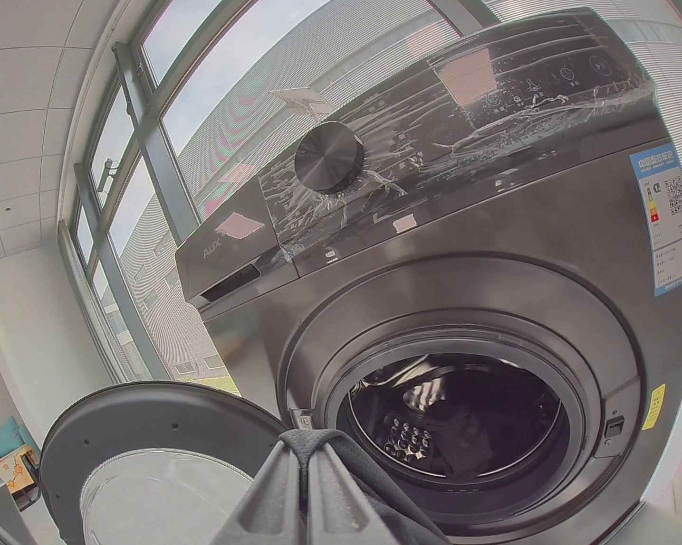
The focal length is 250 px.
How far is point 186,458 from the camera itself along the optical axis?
0.216m

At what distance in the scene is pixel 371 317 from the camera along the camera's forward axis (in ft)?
0.775

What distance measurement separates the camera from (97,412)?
0.178 metres

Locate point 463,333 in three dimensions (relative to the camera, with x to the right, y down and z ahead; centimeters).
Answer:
(10.9, 5.0, 20.5)

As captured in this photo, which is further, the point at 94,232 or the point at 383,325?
the point at 94,232

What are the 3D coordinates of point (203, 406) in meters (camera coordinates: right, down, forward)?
(-0.166, 0.164, 0.244)

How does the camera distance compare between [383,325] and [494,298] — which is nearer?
[494,298]

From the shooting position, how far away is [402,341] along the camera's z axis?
0.230 m

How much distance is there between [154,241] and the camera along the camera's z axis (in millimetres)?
1508

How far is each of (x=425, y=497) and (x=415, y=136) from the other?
1.552 ft

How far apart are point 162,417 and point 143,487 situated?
0.331ft

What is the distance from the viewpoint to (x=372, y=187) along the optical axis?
7.77 inches

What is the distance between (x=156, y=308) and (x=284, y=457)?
7.386 feet

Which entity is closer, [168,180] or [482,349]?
[482,349]

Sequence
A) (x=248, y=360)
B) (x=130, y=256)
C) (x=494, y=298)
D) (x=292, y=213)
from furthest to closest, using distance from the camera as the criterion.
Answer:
1. (x=130, y=256)
2. (x=248, y=360)
3. (x=292, y=213)
4. (x=494, y=298)

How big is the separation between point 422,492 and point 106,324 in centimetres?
388.0

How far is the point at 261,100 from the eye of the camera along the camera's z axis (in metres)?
0.955

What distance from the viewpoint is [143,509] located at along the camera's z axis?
0.482ft

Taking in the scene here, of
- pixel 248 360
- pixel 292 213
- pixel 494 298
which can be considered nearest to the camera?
pixel 494 298

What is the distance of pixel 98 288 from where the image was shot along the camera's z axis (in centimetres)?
234.7

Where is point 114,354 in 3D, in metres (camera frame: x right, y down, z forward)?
(-2.949, 1.012, 2.284)

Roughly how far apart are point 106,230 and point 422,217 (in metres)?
2.915

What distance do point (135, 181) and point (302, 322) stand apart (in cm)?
210.1
